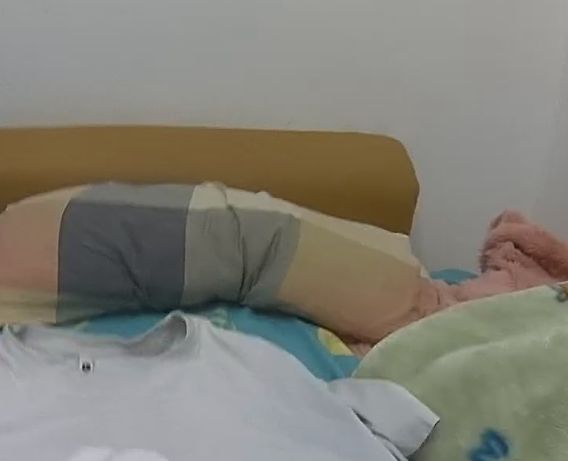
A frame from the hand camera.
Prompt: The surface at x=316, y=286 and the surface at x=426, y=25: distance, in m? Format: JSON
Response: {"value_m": 0.68}

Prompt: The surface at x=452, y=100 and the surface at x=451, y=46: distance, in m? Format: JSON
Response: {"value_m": 0.12}

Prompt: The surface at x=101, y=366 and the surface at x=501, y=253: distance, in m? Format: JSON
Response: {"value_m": 0.65}

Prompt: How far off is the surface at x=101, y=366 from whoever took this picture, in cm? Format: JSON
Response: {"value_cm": 59}

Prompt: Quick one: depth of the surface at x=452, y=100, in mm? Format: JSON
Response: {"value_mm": 1196}

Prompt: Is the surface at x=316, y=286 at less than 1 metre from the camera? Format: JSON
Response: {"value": true}

